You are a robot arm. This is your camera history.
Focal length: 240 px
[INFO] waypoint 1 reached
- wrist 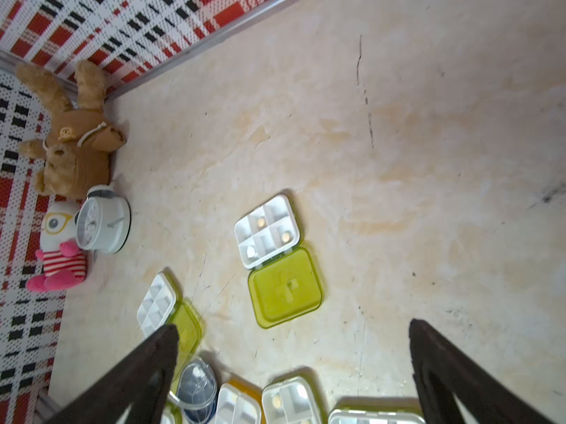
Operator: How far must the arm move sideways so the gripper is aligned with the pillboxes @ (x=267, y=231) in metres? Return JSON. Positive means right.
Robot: {"right_m": -0.031}
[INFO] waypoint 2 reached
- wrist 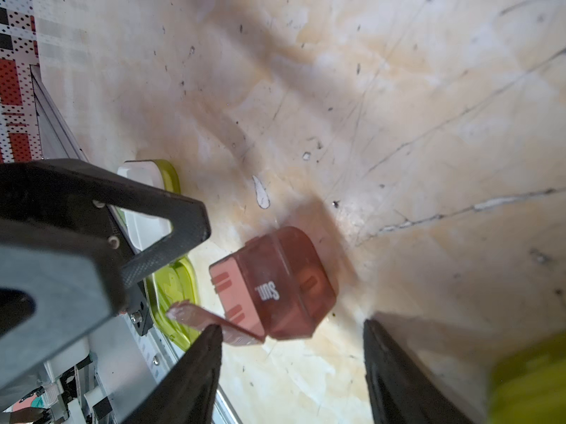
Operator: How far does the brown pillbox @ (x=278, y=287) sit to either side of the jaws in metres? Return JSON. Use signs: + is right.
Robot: {"right_m": -0.005}
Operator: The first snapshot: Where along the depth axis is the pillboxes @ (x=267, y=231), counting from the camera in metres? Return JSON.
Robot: {"result_m": 0.312}
